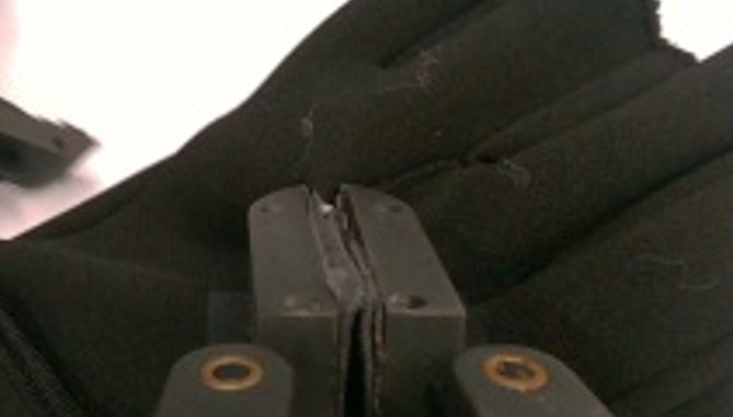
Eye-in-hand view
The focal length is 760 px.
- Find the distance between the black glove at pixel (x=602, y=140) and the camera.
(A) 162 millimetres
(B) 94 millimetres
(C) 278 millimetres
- A
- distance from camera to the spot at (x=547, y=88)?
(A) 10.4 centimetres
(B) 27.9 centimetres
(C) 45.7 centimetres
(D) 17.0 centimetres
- D
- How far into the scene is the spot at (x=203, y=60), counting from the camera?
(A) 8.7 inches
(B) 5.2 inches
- A
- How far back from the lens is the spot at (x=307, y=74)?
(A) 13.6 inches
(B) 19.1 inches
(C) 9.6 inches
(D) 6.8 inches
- D
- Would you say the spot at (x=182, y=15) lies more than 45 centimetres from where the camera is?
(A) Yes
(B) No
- B
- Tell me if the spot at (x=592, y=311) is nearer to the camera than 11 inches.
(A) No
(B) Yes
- B
